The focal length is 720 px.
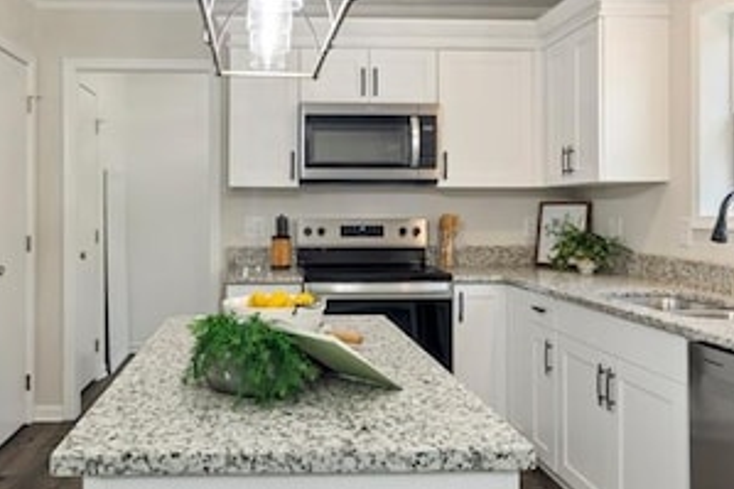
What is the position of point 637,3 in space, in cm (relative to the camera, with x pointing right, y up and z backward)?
(123, 112, -346)

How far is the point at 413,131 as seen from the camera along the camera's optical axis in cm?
393

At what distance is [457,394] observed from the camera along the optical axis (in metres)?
1.48

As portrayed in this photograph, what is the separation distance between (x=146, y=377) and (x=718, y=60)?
9.18 ft

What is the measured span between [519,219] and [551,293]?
49.2 inches

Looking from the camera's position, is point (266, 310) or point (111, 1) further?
point (111, 1)

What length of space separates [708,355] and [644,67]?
5.76 ft

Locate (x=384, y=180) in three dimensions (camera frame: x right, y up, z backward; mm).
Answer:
(76, 353, -3957)

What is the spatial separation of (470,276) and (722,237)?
51.7 inches

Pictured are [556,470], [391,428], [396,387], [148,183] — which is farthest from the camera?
[148,183]

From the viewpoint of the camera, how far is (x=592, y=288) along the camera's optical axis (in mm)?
3295

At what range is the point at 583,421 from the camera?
121 inches

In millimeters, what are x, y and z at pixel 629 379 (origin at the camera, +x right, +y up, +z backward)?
(896, -462, -2662)

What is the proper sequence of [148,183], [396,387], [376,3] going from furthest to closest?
1. [148,183]
2. [376,3]
3. [396,387]

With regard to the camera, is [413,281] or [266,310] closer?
[266,310]

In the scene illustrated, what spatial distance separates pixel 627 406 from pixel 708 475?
477mm

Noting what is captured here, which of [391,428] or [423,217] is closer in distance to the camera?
[391,428]

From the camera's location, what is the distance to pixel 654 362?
249cm

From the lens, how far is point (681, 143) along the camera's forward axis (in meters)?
3.42

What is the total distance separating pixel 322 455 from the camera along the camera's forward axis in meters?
1.12

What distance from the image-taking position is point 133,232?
5.69 m

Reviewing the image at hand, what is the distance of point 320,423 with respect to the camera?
124 centimetres

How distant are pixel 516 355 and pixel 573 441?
0.59m
